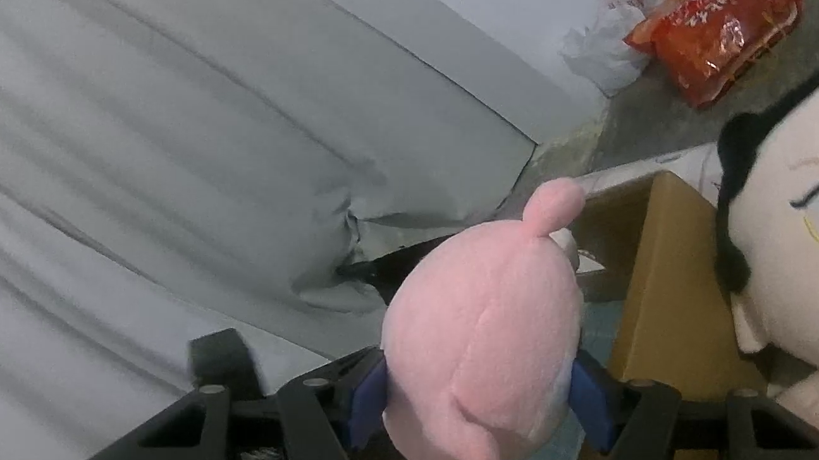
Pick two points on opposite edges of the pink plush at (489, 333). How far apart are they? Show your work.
Physical size ~ 5.6 cm
Edges: (382, 333), (580, 334)
Size in the image = sqrt((580 - 382)**2 + (334 - 333)**2) = 198 px
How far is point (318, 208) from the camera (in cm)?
148.9
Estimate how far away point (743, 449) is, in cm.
6.5
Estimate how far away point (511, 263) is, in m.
0.126
